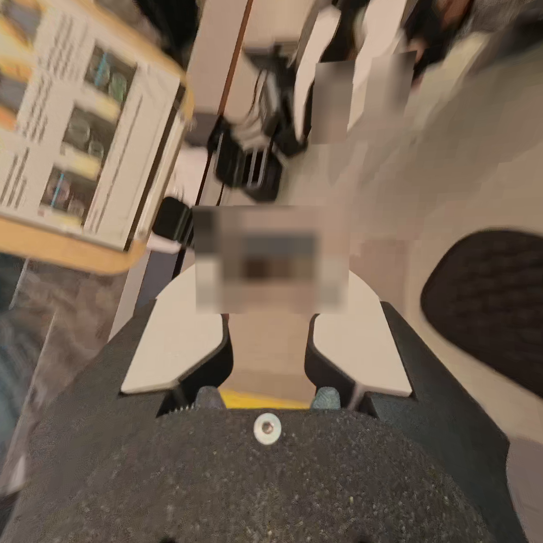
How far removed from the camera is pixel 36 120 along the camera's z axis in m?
0.289

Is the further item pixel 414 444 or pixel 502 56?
pixel 502 56

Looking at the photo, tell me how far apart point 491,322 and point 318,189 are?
252mm

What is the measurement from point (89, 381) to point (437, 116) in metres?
0.401

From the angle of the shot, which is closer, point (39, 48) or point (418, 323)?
point (418, 323)

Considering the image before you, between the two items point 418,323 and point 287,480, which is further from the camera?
point 418,323

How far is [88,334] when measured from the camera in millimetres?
1844

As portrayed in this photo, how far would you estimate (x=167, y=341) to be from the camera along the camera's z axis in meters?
0.072

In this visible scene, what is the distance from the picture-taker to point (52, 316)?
224.0 cm

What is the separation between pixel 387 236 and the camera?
0.931 ft

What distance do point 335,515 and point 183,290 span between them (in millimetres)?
81

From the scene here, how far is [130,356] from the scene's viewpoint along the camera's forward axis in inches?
2.66

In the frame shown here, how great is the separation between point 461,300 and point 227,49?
2.188 feet

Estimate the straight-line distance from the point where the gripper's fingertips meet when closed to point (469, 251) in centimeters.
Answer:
21.6

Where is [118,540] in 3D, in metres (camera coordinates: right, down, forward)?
(-0.024, 0.042, 0.036)

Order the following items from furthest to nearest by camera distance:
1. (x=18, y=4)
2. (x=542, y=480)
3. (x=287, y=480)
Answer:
(x=18, y=4) > (x=542, y=480) > (x=287, y=480)

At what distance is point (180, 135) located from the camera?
36.0 cm

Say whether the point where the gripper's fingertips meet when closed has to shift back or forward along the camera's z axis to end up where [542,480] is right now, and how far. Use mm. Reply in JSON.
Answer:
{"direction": "forward", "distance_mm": 46}

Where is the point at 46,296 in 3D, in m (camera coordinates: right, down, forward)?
(-2.384, 0.265, 2.411)

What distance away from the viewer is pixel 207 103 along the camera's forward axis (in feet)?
1.693

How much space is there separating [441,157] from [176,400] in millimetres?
353

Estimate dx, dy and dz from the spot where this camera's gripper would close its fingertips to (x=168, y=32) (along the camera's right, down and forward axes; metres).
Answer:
(-0.764, -1.766, 1.548)

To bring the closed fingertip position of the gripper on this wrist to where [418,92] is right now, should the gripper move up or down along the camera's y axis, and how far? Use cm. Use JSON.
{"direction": "up", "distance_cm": 22.1}

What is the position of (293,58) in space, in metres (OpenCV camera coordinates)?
(0.034, -0.324, 0.346)

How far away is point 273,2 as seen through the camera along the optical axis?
18.31 inches

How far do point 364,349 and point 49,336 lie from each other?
307.0 cm

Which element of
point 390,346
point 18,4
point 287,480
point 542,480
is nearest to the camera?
point 287,480
